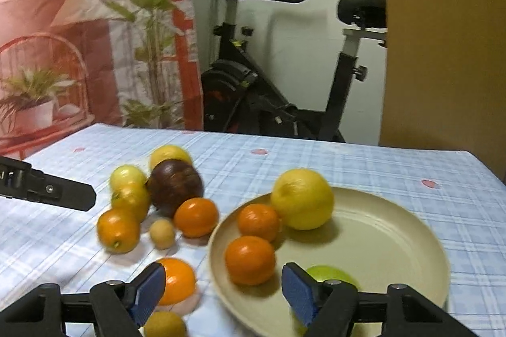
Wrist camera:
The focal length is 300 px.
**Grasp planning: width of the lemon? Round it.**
0.05 metres

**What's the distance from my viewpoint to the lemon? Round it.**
0.24 metres

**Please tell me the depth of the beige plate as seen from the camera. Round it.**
0.25 metres

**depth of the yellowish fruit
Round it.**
0.17 metres

